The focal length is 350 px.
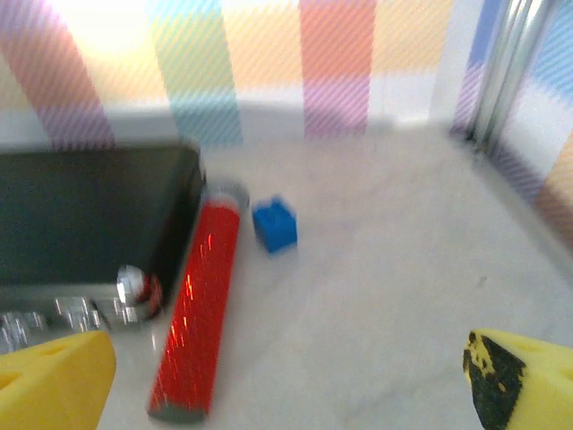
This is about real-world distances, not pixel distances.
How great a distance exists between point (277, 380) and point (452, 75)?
1.420ft

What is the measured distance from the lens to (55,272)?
257 mm

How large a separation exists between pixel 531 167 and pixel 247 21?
38.6 centimetres

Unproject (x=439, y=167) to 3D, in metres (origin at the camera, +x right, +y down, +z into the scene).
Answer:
(0.190, -0.059, 0.425)

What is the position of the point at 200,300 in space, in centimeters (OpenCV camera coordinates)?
(-6.0, 6.2, 26.0)

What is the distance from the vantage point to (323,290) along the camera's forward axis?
305mm

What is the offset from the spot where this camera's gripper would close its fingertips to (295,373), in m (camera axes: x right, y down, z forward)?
(0.008, 0.079, 0.162)

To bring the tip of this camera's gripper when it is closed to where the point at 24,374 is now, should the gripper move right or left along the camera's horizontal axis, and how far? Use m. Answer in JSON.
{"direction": "left", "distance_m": 0.053}

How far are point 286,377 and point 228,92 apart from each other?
34.9 centimetres

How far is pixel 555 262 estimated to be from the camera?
311mm

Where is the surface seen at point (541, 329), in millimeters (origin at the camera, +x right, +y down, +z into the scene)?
(197, 86, 266)

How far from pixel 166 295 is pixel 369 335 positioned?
167mm

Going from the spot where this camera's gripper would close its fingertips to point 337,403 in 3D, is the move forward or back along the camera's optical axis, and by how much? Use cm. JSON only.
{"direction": "forward", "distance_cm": 14.4}

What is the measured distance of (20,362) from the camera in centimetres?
7.4

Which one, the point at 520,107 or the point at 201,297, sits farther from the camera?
the point at 520,107

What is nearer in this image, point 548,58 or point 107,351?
point 107,351

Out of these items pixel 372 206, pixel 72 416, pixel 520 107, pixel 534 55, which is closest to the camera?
pixel 72 416

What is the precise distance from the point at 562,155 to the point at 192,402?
443 millimetres

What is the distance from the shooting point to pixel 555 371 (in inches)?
2.65

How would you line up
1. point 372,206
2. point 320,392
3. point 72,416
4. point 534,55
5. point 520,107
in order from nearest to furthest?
point 72,416 → point 320,392 → point 372,206 → point 534,55 → point 520,107

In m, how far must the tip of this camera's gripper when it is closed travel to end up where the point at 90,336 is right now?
0.049

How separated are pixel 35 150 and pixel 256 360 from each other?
0.340 meters

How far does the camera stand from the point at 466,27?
1.386 feet

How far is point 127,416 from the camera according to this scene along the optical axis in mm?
240

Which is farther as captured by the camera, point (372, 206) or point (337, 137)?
point (337, 137)

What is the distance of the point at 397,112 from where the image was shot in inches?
19.24

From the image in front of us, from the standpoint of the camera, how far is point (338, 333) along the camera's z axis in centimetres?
27.5
